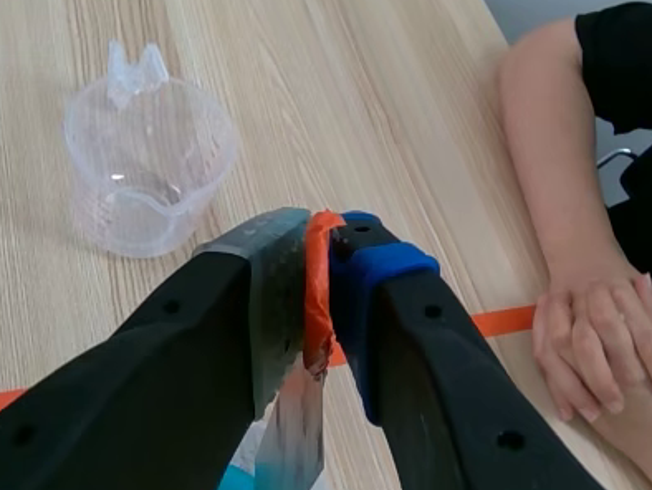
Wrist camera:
The real-world distance between point (20,307) and point (462,424) is approximately 368 millimetres.
By my estimate, point (399,207) is 534 millimetres from the camera.
The actual distance between point (399,207) and point (522,206) is close to 135 millimetres.
The z-distance from the camera to point (20,307) is 384 millimetres.
The distance between the lens and point (462,424) is 68 millimetres.
Along the camera's viewing axis, point (263,134) is 520 millimetres out.
Point (447,239) and point (263,134) are 173 millimetres apart.
